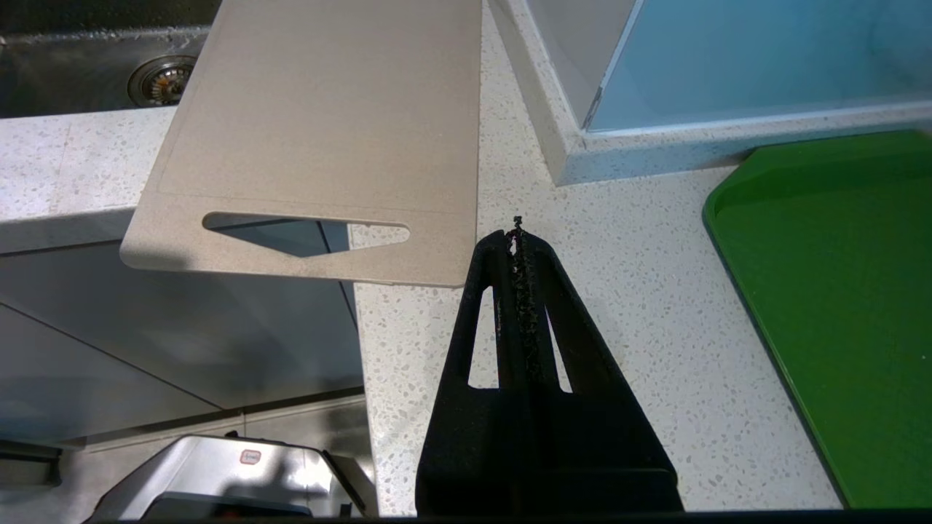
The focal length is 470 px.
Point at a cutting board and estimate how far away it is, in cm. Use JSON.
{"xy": [325, 128], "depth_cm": 40.1}
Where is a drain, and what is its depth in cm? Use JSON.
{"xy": [160, 77], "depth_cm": 67.9}
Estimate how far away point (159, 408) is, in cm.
84.4
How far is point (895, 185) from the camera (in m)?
0.466
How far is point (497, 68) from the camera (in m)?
0.461
